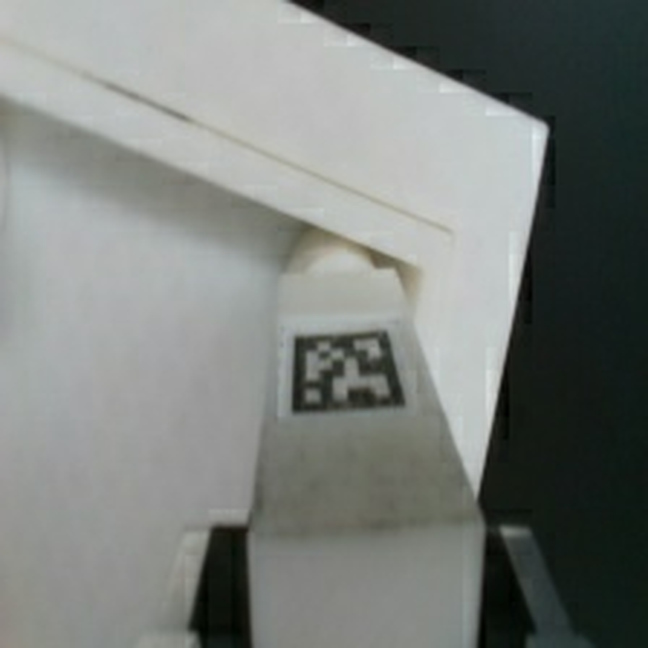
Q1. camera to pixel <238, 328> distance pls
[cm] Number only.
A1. 14.8

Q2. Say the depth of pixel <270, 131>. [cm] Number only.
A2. 11.4

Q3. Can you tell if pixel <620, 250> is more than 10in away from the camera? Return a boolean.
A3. false

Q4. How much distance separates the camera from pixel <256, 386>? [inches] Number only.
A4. 6.0

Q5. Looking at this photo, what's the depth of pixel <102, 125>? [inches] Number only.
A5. 4.3

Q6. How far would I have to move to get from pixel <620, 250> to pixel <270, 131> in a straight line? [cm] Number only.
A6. 12.2

